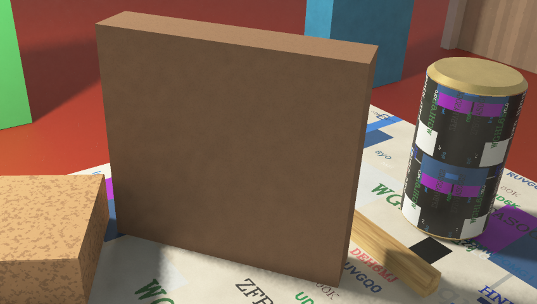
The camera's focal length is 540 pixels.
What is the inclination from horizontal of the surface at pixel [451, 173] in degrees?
90
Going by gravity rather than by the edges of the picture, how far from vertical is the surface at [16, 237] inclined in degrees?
90
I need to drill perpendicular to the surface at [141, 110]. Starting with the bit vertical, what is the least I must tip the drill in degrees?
90
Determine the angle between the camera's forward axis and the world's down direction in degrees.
61
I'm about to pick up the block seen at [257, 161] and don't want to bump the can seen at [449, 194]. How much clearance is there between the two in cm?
6.3
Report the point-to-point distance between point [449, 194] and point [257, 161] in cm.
14.6
